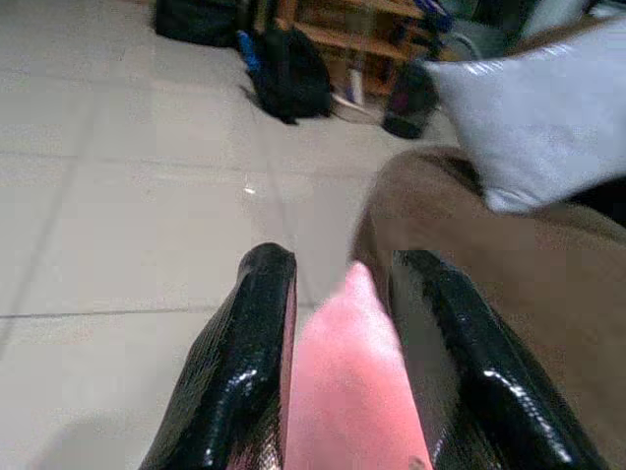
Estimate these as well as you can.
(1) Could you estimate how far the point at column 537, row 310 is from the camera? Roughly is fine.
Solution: 0.42 m
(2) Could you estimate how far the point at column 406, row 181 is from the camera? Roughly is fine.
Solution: 0.59 m
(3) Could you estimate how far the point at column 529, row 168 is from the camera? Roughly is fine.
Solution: 0.52 m
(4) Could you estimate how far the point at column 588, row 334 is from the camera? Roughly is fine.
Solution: 0.41 m
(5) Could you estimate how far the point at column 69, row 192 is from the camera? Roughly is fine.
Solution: 0.98 m
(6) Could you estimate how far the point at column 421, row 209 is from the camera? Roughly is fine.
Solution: 0.53 m
